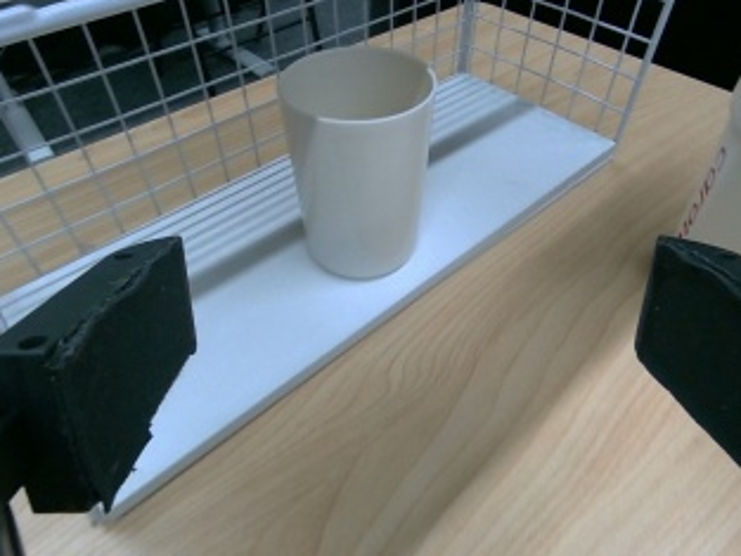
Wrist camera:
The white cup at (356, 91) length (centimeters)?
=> around 11.5 cm
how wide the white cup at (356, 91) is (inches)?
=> around 2.5 in
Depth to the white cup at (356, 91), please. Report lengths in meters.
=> around 0.268 m
